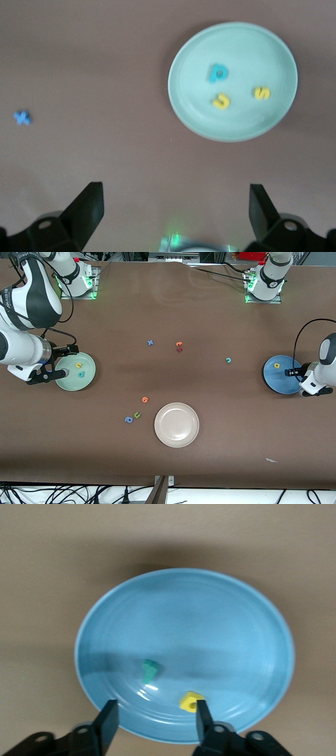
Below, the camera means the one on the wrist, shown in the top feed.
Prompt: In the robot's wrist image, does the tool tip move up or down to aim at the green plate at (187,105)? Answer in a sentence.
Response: The gripper should go up.

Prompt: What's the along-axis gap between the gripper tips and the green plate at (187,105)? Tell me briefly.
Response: 26.0 cm ahead.

